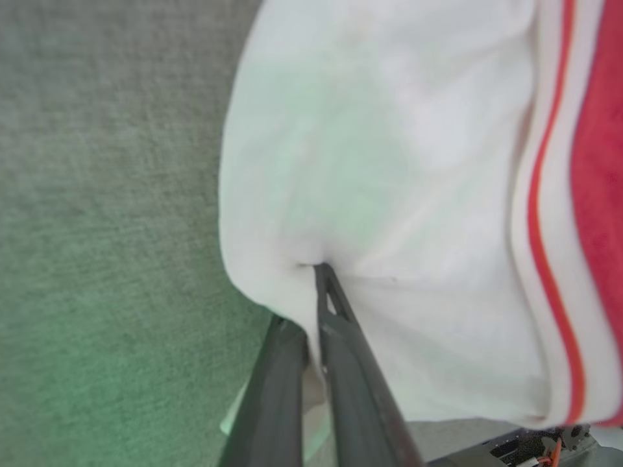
Prompt: camera to point (198, 272) distance pls
(in centimeters)
Response: about 7.0 centimetres

Prompt: What's the depth of point (283, 54) in this frame? (in centimeters)
Response: about 6.0 centimetres

Prompt: Tell me the distance from the viewpoint to point (154, 420). (in centimeters)
Response: about 8.2 centimetres

Prompt: Is point (175, 331) at a shallower depth than point (72, 60)? Reply YES or NO.
Response: NO

